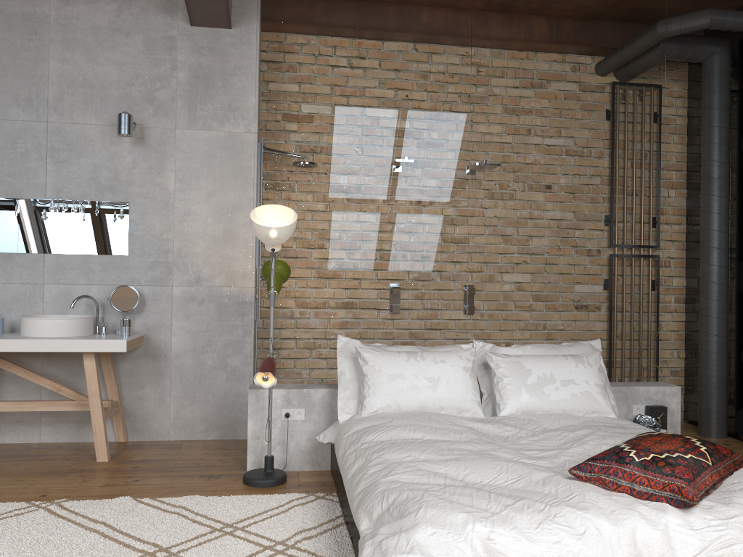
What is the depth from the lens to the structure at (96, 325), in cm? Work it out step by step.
Opposite edges: (73, 300), (106, 333)
Real span across the line of sight ≈ 32.1 cm
Apparent span = sqrt((106 - 73)^2 + (333 - 300)^2) = 47 px
Focal length ≈ 640 px
Depth = focal length * real span / apparent span = 640 * 32.1 / 47 = 437.1 cm
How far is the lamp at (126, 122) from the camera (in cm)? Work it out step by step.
Opposite edges: (126, 111), (126, 136)
Real span across the line of sight ≈ 17.5 cm
Apparent span = 136 - 111 = 25 px
Depth = focal length * real span / apparent span = 640 * 17.5 / 25 = 448.0 cm
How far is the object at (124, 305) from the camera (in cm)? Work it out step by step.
Opposite edges: (132, 286), (120, 333)
Real span across the line of sight ≈ 33.5 cm
Apparent span = sqrt((132 - 120)^2 + (333 - 286)^2) = 49 px
Depth = focal length * real span / apparent span = 640 * 33.5 / 49 = 437.6 cm
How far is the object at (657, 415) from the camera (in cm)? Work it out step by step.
Opposite edges: (665, 405), (665, 431)
Real span across the line of sight ≈ 16.4 cm
Apparent span = 431 - 405 = 26 px
Depth = focal length * real span / apparent span = 640 * 16.4 / 26 = 403.7 cm
